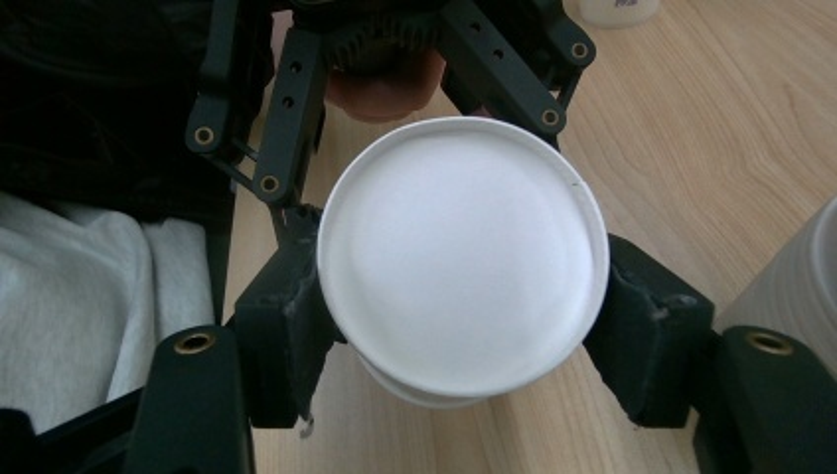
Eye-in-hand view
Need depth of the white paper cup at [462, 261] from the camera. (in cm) Around 8.0 centimetres.
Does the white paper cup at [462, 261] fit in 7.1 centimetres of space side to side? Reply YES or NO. YES.
